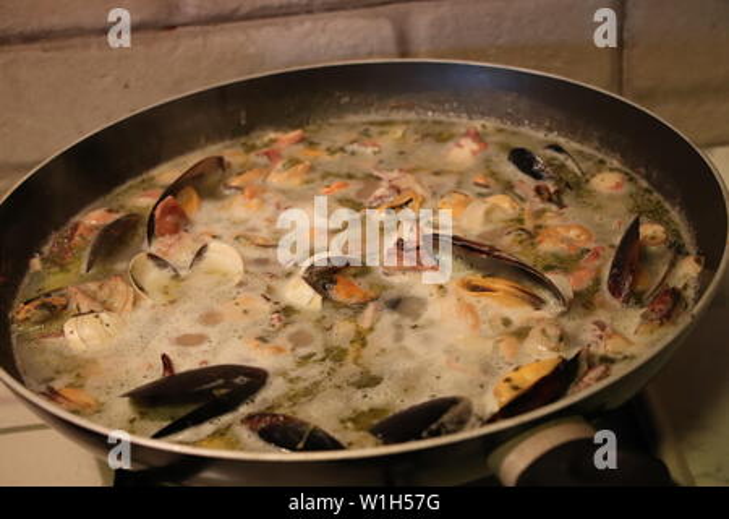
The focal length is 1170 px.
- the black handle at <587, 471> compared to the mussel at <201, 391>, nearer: The black handle.
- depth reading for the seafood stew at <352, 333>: 50.9 cm.
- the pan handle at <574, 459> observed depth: 40.2 cm.
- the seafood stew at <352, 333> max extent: 30.8 cm.
